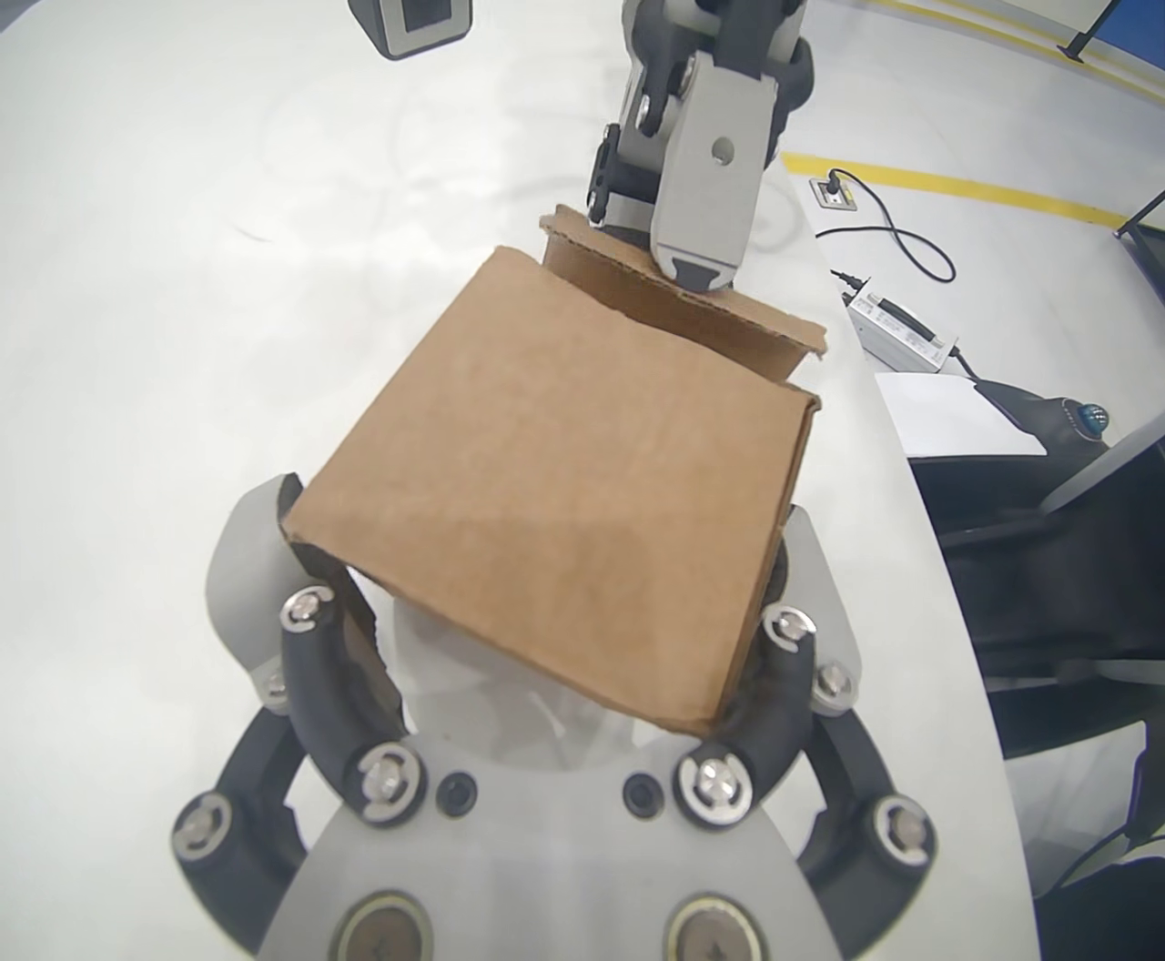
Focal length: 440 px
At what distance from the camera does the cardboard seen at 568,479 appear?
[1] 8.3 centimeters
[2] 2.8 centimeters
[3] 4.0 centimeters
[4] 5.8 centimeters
[1]

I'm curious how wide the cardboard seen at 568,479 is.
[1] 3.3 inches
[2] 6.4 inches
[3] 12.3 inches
[1]

